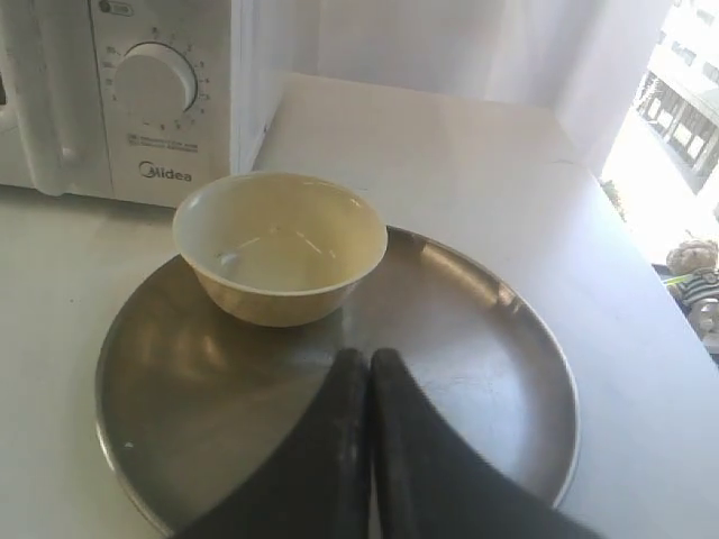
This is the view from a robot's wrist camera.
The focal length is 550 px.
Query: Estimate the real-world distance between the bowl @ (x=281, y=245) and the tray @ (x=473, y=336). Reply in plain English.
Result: They're about 5.4 in apart.
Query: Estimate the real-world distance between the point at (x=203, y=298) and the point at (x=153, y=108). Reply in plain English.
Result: They're about 5.0 in apart.
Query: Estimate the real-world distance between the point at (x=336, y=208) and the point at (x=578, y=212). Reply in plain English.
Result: They're about 9.9 in apart.
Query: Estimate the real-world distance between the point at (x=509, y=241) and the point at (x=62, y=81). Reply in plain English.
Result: They're about 13.0 in apart.
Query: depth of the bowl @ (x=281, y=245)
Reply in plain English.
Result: Estimated at 14.5 in.
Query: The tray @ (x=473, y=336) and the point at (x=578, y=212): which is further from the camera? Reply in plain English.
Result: It's the point at (x=578, y=212).
